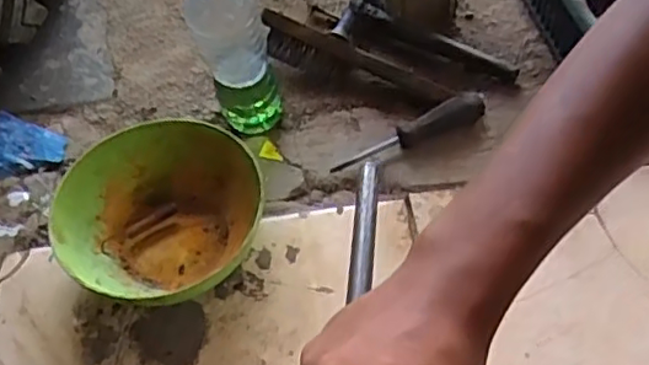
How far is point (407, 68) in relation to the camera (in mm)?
787

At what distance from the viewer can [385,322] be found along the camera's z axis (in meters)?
0.33

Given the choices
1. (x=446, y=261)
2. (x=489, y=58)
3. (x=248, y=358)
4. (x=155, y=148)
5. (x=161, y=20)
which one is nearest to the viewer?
(x=446, y=261)

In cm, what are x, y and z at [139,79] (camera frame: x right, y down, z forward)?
(-21.3, -11.9, 83.9)

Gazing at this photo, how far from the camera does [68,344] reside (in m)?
0.65

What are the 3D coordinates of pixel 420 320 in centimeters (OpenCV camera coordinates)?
(4.3, 6.2, 33.2)

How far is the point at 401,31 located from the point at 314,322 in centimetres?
35.6

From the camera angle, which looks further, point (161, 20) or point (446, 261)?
point (161, 20)

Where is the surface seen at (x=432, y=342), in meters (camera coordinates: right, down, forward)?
(0.047, 0.070, 0.322)

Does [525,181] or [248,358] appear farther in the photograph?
[248,358]

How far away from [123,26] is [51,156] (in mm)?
199

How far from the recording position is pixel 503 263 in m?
0.35

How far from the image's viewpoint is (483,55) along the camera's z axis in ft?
2.61

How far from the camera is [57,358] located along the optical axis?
0.64m

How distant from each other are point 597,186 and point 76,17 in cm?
70.3

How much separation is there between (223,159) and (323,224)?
0.387 feet

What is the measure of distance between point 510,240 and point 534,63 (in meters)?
0.49

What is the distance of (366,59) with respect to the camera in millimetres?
784

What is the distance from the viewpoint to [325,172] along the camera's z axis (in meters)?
0.75

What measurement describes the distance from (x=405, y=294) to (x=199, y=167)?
421 mm

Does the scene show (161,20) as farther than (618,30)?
Yes

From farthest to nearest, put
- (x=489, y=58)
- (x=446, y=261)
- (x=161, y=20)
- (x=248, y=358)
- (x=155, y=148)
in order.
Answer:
(x=161, y=20) > (x=489, y=58) > (x=155, y=148) > (x=248, y=358) > (x=446, y=261)

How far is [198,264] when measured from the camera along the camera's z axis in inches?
27.13
